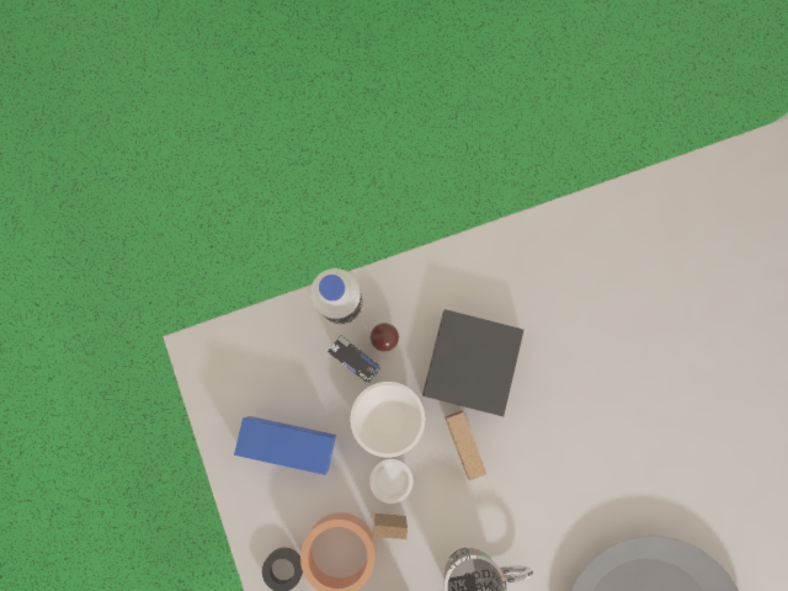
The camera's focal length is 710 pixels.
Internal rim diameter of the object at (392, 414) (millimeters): 89
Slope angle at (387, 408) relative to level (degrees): 2
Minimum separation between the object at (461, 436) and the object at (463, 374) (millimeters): 7
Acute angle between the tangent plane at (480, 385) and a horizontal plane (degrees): 0
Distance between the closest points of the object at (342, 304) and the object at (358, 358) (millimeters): 25
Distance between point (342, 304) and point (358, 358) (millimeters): 71
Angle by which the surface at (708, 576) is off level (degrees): 34
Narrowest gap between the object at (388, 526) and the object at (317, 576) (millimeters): 8
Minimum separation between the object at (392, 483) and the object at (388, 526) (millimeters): 17
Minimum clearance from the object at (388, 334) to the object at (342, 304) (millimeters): 28
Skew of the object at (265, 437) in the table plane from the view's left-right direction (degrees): 12
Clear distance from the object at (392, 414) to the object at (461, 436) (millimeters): 28
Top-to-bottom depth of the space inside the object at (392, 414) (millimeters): 32
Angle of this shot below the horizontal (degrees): 83
